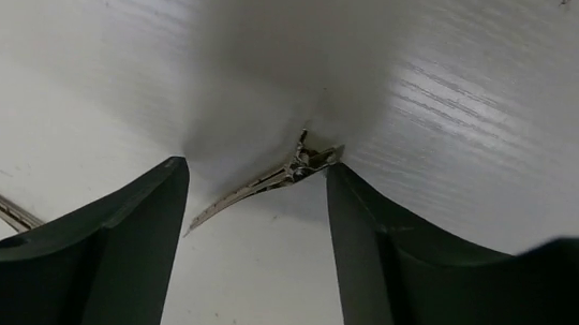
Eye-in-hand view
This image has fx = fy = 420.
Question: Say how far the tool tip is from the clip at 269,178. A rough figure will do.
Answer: I'd put it at 1 centimetre.

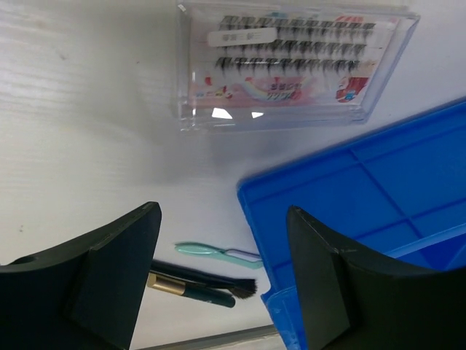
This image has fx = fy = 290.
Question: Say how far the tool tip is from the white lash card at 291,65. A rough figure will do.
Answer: I'd put it at 8 centimetres.

